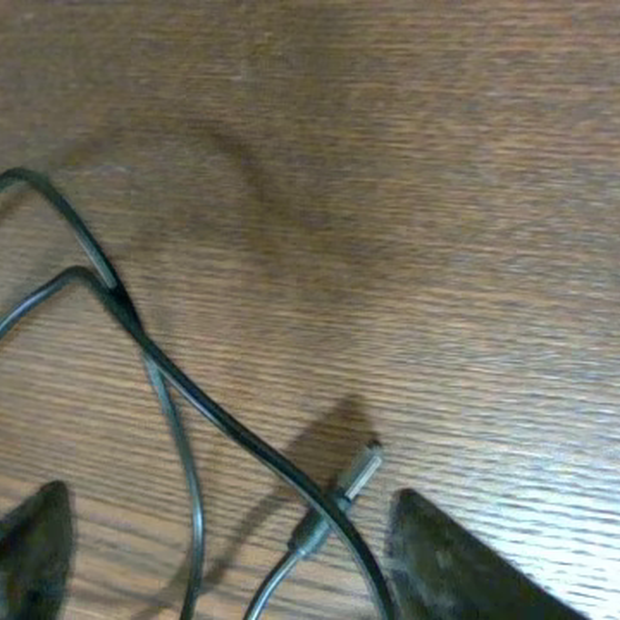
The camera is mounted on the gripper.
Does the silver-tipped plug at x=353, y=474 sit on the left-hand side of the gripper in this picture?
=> no
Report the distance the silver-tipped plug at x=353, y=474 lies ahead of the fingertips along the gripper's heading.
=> about 0.040 m
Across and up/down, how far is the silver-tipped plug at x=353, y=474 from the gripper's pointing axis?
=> right 0.030 m, then down 0.026 m
